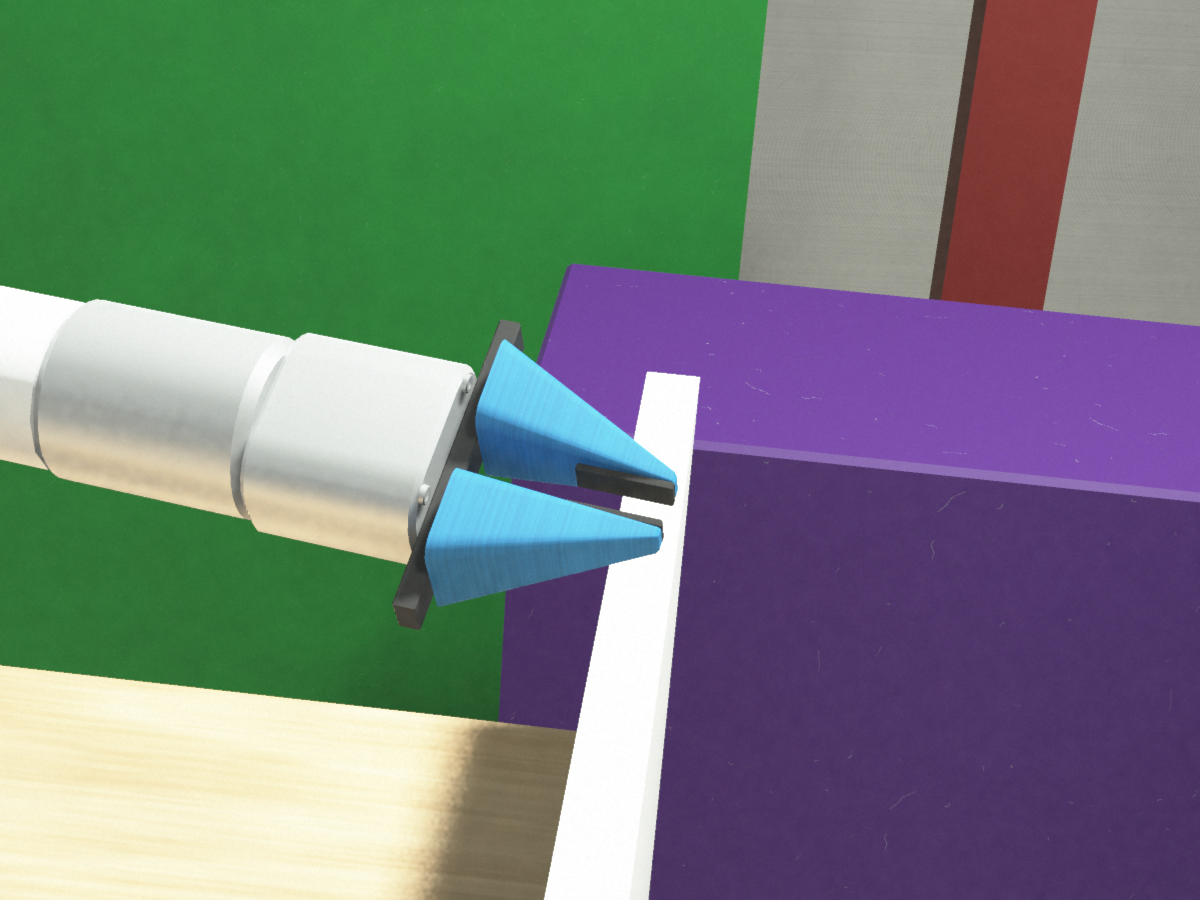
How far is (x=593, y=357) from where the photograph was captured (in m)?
1.225

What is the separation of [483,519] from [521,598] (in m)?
0.695

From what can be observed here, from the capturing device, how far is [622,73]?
4.792 feet

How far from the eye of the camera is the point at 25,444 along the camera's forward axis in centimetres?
52.3

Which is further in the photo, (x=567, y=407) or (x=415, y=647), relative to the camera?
(x=415, y=647)

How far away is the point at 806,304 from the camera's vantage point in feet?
4.349

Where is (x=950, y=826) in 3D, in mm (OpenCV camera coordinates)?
(212, 227, 1223)

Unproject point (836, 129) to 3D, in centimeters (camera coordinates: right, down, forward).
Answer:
(33.7, -45.7, 288.9)

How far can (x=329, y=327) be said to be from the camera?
1.571m

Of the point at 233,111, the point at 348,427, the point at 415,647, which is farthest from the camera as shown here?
the point at 415,647

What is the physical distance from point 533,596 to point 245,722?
0.382 metres

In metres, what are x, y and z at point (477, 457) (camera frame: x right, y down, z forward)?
(-0.031, 0.002, 0.517)

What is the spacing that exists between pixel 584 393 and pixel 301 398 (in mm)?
672

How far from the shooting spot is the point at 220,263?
1.557 m

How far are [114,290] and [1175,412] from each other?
0.815m

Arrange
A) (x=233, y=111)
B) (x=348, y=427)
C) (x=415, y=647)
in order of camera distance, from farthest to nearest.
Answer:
(x=415, y=647), (x=233, y=111), (x=348, y=427)

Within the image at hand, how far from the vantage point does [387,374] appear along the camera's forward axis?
1.677 feet

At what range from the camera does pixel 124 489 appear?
0.526 m

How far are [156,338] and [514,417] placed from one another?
0.308 feet

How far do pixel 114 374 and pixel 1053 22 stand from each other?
129.3 cm

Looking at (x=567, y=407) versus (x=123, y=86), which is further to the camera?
(x=123, y=86)

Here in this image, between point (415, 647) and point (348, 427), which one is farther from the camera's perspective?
point (415, 647)

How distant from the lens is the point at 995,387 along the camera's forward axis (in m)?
1.225
